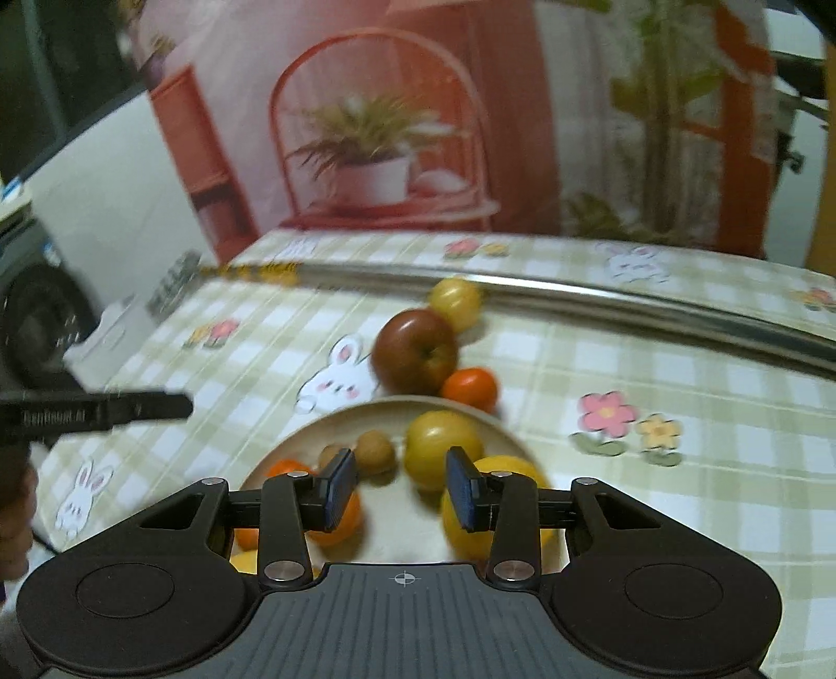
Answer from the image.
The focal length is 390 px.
If each had a box made to fit it snugly and you swapped their boxes, which would rattle around loosely, the orange at pixel (474, 387) or the dark red apple?
a) the dark red apple b) the orange
b
Which would be harder to squeeze onto a nearly full shelf, the orange at pixel (474, 387) or the dark red apple?
a) the orange b) the dark red apple
b
